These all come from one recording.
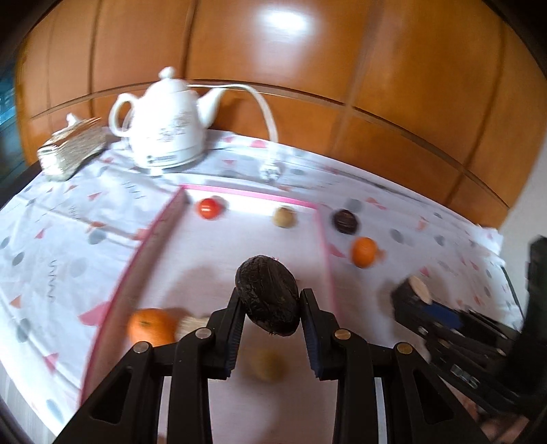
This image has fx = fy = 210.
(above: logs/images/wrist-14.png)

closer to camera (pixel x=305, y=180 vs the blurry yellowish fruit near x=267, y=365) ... the blurry yellowish fruit near x=267, y=365
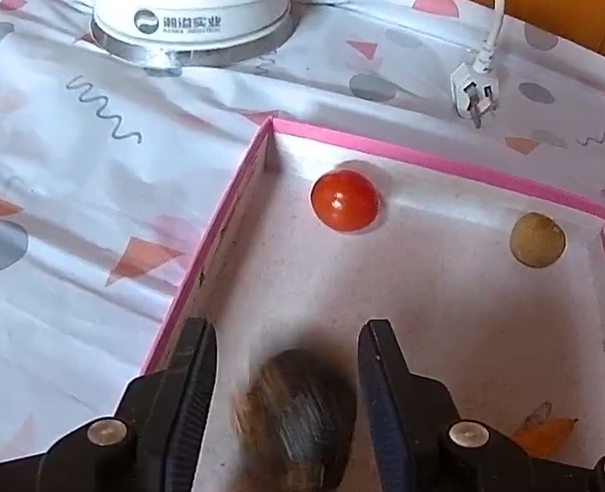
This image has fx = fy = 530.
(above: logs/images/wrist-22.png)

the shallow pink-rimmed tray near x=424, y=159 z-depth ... 24.5 centimeters
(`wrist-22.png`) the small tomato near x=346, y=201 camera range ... 22.9 centimeters
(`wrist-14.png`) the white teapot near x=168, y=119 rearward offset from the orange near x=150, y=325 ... 15.3 centimeters
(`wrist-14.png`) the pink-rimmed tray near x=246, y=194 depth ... 27.4 centimeters
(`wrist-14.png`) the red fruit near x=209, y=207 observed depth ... 25.0 centimeters
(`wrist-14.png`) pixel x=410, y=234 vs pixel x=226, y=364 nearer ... pixel x=226, y=364
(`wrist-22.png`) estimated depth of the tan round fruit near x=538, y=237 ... 23.0 centimeters
